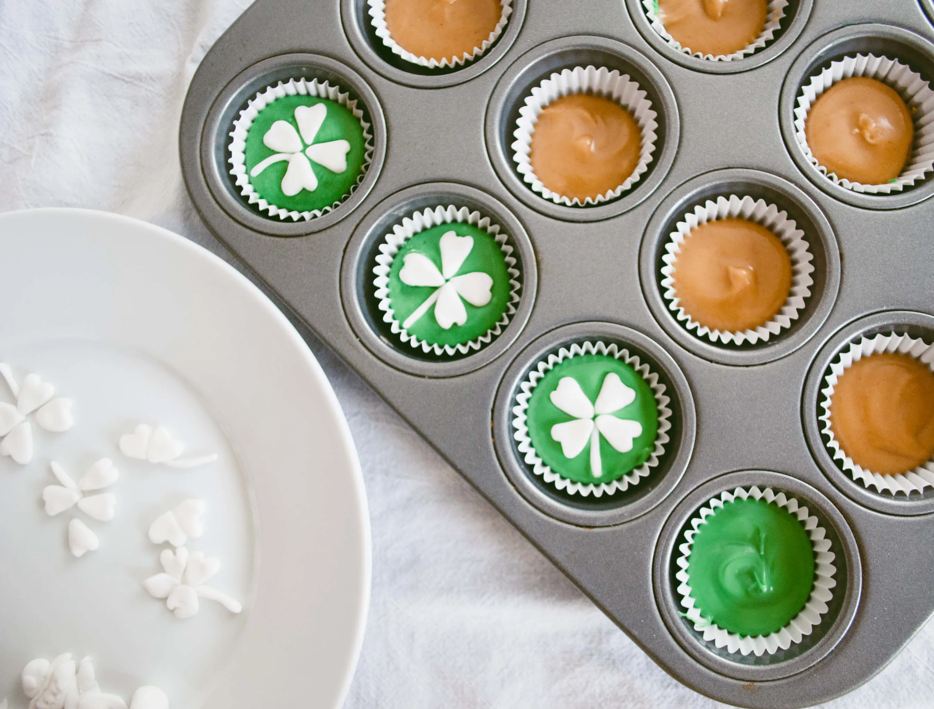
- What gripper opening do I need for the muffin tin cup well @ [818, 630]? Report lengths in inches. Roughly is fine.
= 2
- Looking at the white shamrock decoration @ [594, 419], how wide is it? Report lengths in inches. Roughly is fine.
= 1
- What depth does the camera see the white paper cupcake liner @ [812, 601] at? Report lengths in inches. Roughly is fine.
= 12
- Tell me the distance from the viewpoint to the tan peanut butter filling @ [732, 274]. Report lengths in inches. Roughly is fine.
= 12
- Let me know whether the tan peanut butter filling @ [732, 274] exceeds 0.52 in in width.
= yes
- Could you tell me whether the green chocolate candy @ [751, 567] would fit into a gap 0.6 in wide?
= no
